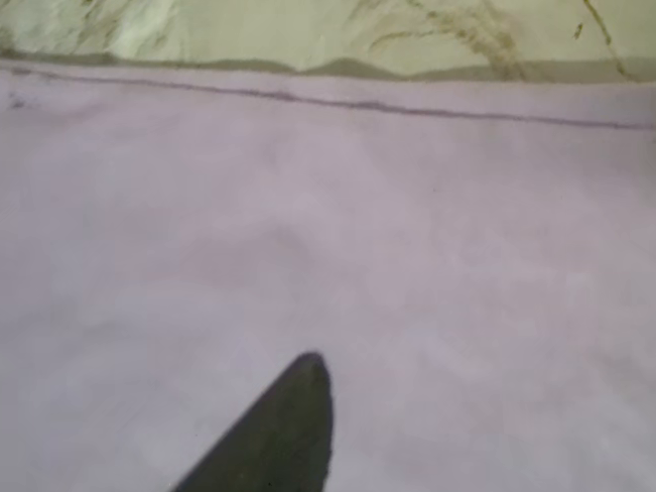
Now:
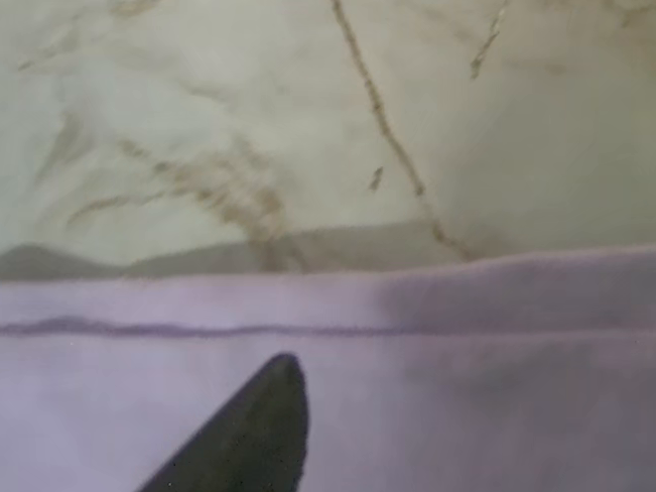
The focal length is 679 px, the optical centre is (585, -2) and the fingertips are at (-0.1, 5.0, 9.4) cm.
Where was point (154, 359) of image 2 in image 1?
[433, 129]
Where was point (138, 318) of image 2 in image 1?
[421, 104]
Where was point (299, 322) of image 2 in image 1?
[527, 113]
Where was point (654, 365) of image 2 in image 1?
out of view
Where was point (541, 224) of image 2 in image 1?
out of view
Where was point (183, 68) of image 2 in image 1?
out of view
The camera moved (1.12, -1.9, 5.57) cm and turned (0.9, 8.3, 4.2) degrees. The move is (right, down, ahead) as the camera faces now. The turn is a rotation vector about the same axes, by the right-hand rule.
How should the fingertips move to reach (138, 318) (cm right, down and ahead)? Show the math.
Match in image 1: (421, 104)
Lens distortion: small
Corrected for the turn = (421, 104) rotated by (-0.9, -8.3, -4.2) degrees = (321, 136)
Parallax in x = 321 − 138 = 183 px
Pixels from centre = 321 − 585 = -264 px
Depth = (focal length × move right − pixels from centre × move ahead) ÷ parallax = (679 × 1.12 − (-264) × 5.57) ÷ 183 = (760.48 − (-1470.48)) ÷ 183 = 2230.96 ÷ 183 = 12.2 cm
Right of the camera ≈ -8.1 cm
Down from the camera ≈ 5.4 cm
Offset = (right, down, depth) − fingertips = (-8.1, 5.4, 12.2) − (-0.1, 5.0, 9.4) = (-8.0, 0.4, 2.8) cm
Between the fingers? no
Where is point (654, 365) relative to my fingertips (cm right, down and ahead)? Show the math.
Match in image 1: out of view, so can't triangulate
Depth ≈ 11.0 cm
Right of the camera ≈ 1.1 cm
Down from the camera ≈ 5.6 cm
Offset = (right, down, depth) − fingertips = (1.1, 5.6, 11.0) − (-0.1, 5.0, 9.4) = (1.2, 0.6, 1.6) cm
Between the fingers? maybe
